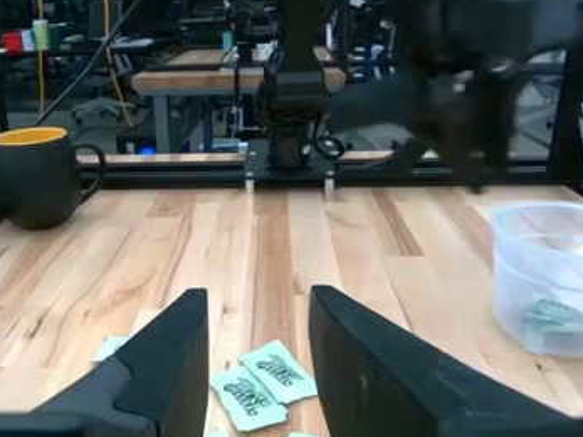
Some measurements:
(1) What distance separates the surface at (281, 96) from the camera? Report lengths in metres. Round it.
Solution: 0.68 metres from the camera.
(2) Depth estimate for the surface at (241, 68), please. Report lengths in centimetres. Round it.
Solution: The surface at (241, 68) sits about 174 centimetres away.
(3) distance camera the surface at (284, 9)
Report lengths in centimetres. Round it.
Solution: That's 64 centimetres.
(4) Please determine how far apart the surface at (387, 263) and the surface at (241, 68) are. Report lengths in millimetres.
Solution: That's roughly 1328 millimetres.
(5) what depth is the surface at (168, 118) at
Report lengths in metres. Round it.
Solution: I'd estimate 1.96 metres.
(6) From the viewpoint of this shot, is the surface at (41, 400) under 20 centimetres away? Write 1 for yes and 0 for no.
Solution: 0
